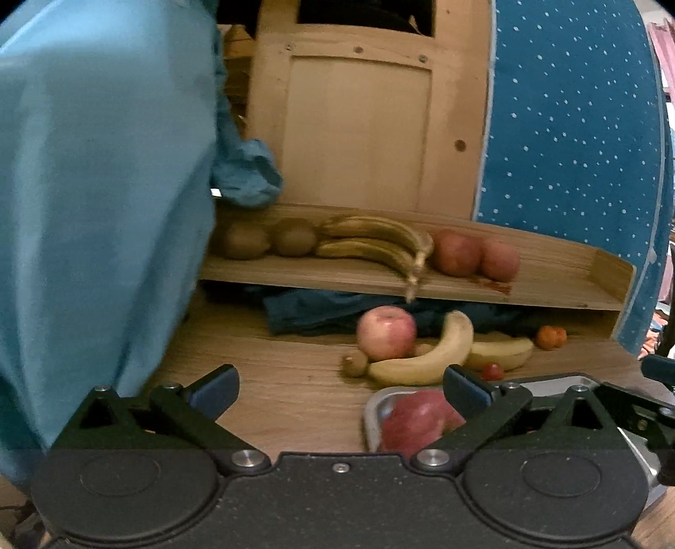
**From the surface at <145, 172>, how far is the surface at <239, 338>?**
Close to 206 millimetres.

**What depth does the camera see the surface at <239, 338> at?**
That's 343 millimetres.

**distance the surface at <420, 335> and the surface at <491, 379>**
Roughly 110 millimetres.

**Depth-wise, the surface at <560, 356> or the surface at <491, 379>: which comes first?**
The nearer one is the surface at <491, 379>.

**Would you say the surface at <258, 346> is behind the surface at <145, 172>, depth-wise, from the camera's view?**
Yes.

**how far away is the surface at <93, 223> from the camera in this shot**
169 millimetres, roughly.

**Estimate the camera's range to the surface at <420, 335>.**
Depth: 379 millimetres.

